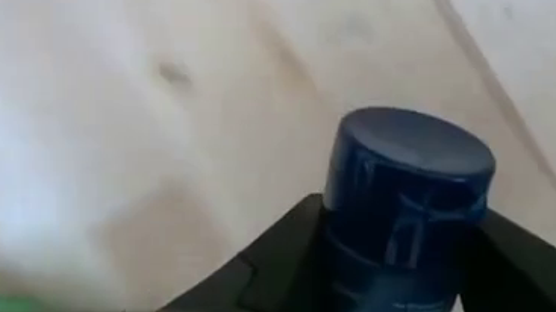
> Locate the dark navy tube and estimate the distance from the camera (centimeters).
(399, 235), 8.2 centimetres
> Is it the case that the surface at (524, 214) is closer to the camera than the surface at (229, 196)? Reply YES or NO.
YES
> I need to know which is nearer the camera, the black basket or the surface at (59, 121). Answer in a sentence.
I'd need a view that shows the black basket, and this one doesn't.
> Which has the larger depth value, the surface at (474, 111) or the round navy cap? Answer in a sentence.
Ranking the surface at (474, 111) and the round navy cap by depth, the farther comes out as the surface at (474, 111).
